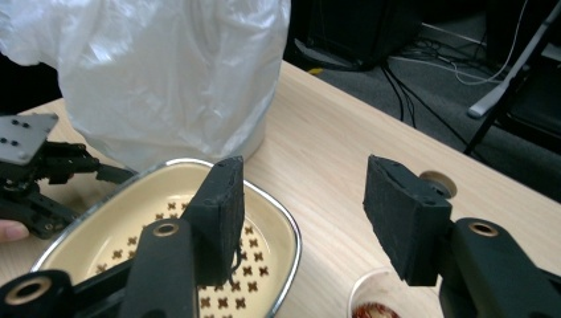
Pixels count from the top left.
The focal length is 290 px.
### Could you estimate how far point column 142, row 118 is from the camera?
About 24.1 cm from the camera.

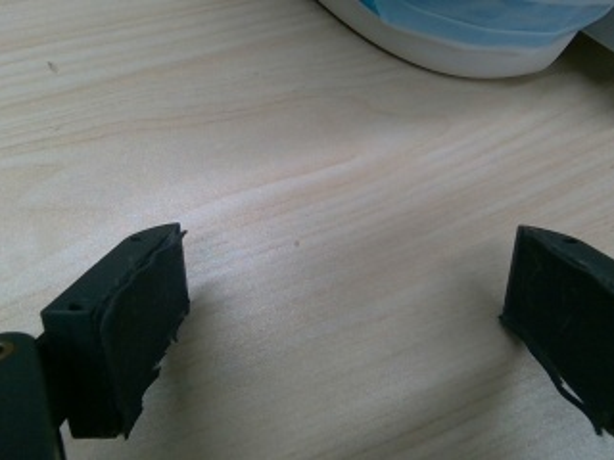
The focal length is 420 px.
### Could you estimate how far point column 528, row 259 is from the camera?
About 8.4 cm from the camera.

